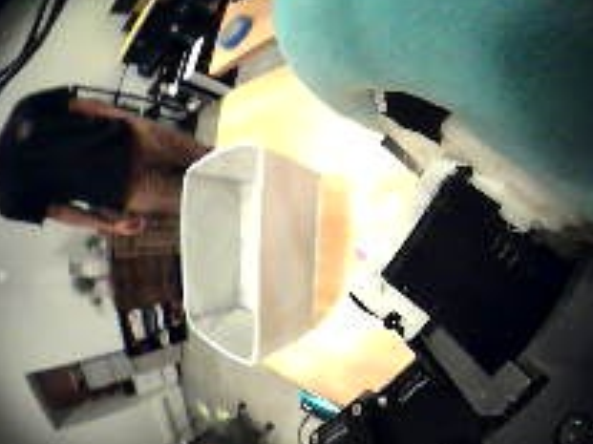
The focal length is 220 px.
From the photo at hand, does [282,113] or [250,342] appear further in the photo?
[282,113]

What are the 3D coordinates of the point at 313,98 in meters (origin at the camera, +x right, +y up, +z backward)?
(0.037, 0.268, -0.440)

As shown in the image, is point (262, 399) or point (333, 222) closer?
point (333, 222)

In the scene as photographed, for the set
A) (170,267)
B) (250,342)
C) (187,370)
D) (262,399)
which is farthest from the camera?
(187,370)

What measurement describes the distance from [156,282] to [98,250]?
2.234ft

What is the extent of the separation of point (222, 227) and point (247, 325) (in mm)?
231

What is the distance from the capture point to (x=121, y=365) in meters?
1.629

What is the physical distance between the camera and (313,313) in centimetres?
40.6

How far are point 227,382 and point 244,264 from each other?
211.3cm

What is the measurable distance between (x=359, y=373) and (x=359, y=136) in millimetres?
445

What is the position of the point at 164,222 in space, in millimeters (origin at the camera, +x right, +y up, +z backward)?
(-1359, 35, -2030)

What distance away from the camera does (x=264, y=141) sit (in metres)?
0.516

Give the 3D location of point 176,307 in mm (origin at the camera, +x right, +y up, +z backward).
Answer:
(-1485, -1014, -2287)

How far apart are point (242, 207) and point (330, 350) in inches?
15.27

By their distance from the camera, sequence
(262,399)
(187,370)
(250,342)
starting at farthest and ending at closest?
(187,370) > (262,399) > (250,342)

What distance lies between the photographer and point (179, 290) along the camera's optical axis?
7.053 ft

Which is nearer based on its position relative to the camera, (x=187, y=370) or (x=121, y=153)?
(x=121, y=153)

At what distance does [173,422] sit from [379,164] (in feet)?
13.473

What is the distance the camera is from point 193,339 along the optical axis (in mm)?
2216

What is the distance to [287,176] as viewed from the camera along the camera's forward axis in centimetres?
33.4

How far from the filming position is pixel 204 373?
6.857 feet

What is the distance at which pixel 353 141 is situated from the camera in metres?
0.382

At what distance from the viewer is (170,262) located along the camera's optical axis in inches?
81.95
